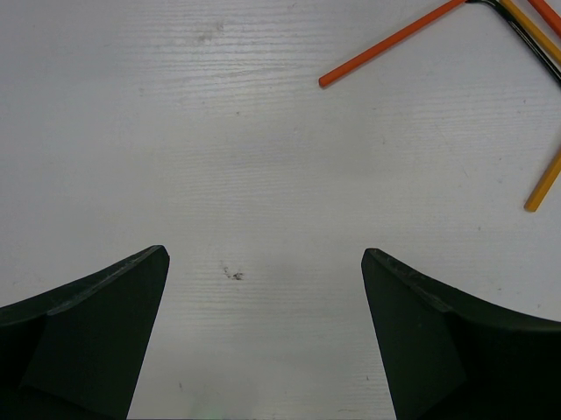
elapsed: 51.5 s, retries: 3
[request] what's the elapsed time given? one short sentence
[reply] The elapsed time is 51.5 s.
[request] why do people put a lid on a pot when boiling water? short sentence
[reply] A lid keeps heat in so the water boils faster.
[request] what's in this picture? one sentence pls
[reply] A wrist-camera view of a pale, faintly grained surface with several thin coloured rods at the upper right and two dark gripper fingers at the bottom.
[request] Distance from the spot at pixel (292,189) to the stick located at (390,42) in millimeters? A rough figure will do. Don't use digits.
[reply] One hundred twenty-seven millimetres
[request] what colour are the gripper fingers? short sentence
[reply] The gripper fingers are black.
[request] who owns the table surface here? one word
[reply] Unknown
